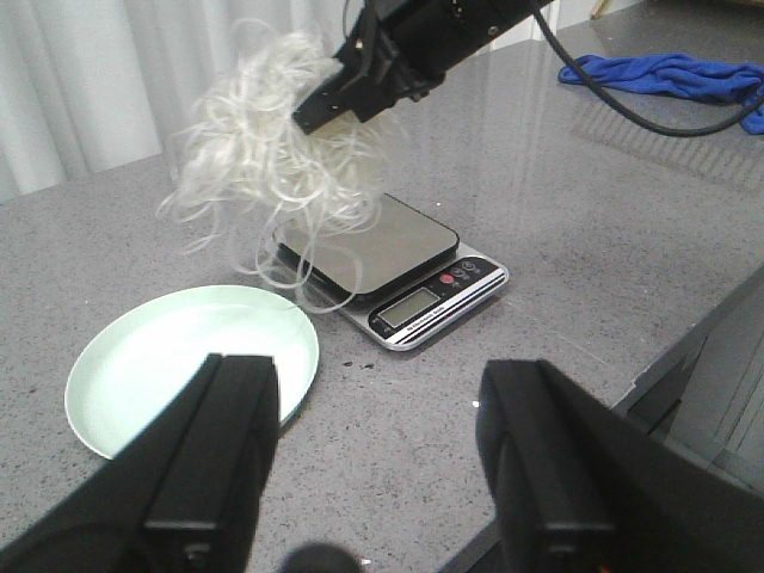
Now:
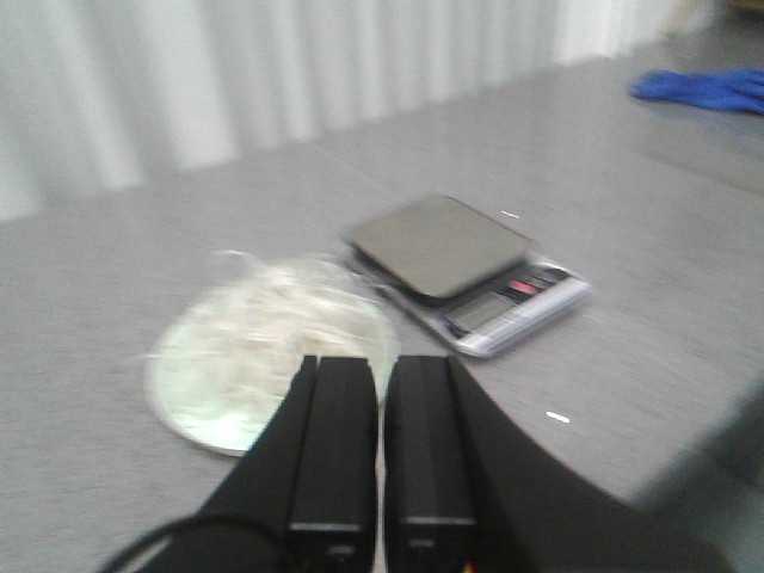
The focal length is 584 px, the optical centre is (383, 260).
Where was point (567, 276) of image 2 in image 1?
[489, 264]
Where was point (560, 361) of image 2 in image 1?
[481, 349]
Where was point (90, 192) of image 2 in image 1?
[3, 197]
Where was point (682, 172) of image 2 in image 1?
[602, 155]
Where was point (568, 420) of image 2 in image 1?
hidden
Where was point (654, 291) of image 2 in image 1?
[572, 275]
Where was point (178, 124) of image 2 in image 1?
[95, 122]
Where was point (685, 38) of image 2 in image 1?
[610, 18]
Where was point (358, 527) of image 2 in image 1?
on the gripper
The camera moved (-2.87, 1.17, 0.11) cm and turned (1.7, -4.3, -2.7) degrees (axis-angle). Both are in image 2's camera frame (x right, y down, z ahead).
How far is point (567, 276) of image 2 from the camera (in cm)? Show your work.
In image 1: (489, 264)
Lens distortion: small
Corrected for the turn = (489, 264) rotated by (-1.7, 4.3, 2.7) degrees = (534, 288)
Disparity in x = 534 - 567 = -33 px
Pixels from centre = 534 - 383 = 151 px
Depth = (focal length · move right - pixels from centre · move ahead) / disparity = (584 · (-2.87) - 151 · 0.11) / (-33) = (-1676.08 - 16.61) / (-33) = -1692.69 / (-33) = 51.3 cm
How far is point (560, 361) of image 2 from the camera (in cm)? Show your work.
In image 1: (481, 349)
Lens distortion: small
Corrected for the turn = (481, 349) rotated by (-1.7, 4.3, 2.7) degrees = (523, 374)
Disparity in x = 523 - 560 = -37 px
Pixels from centre = 523 - 383 = 140 px
Depth = (focal length · move right - pixels from centre · move ahead) / disparity = (584 · (-2.87) - 140 · 0.11) / (-37) = (-1676.08 - 15.4) / (-37) = -1691.48 / (-37) = 45.7 cm
